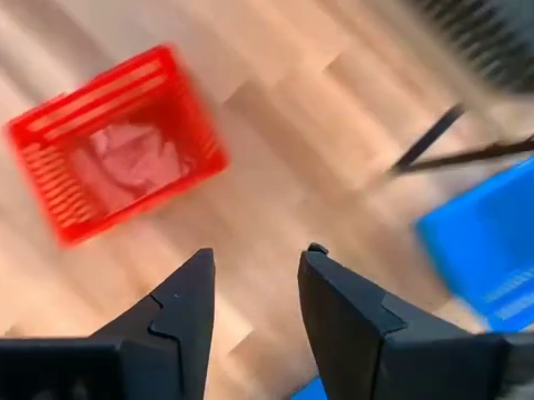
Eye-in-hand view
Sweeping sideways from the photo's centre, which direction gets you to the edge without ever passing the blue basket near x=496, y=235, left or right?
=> left
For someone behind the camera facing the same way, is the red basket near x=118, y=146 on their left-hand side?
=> yes
